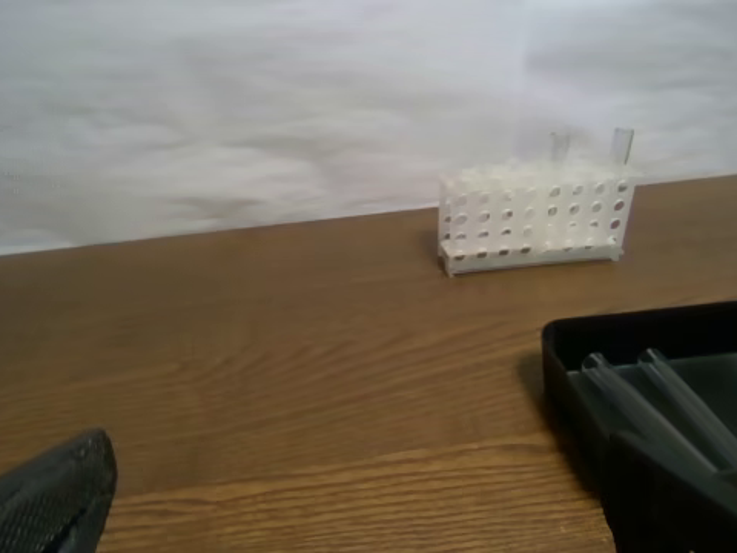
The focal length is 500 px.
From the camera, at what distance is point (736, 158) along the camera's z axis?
688 millimetres

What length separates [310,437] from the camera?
0.325 metres

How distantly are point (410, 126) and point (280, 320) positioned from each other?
0.297 metres

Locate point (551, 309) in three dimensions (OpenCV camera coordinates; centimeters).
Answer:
(16.1, 2.9, 44.1)

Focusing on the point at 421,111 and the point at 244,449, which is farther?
the point at 421,111

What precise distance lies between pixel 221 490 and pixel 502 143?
512 mm

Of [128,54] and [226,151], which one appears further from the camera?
[226,151]

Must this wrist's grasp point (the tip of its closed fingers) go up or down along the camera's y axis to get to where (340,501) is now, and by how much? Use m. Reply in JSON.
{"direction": "down", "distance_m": 0.093}

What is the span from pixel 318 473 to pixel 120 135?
45.3cm

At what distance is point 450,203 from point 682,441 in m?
0.259

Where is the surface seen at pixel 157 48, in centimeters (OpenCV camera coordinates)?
(-22.2, -24.0, 51.5)

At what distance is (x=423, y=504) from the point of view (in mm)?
279

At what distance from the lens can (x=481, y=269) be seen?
50.3cm

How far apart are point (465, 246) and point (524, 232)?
0.190 feet

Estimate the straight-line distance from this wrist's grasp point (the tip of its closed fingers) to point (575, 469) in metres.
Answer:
0.246

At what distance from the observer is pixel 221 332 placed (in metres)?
0.432

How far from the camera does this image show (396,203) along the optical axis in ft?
2.119

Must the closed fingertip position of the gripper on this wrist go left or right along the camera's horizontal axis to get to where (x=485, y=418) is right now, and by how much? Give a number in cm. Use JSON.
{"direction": "right", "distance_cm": 8.1}

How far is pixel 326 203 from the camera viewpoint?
0.632 m

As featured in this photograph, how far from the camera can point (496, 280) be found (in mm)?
487

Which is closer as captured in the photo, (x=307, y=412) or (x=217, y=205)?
(x=307, y=412)

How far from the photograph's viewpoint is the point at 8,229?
586 mm

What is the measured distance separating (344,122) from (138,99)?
229mm

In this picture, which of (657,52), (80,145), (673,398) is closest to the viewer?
(673,398)

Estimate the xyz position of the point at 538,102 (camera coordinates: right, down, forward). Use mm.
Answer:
(205, -211, 606)

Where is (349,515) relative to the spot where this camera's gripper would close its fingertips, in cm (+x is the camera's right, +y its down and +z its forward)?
(-0.8, 9.7, 17.8)

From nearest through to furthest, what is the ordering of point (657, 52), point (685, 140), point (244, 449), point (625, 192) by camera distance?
1. point (244, 449)
2. point (625, 192)
3. point (657, 52)
4. point (685, 140)
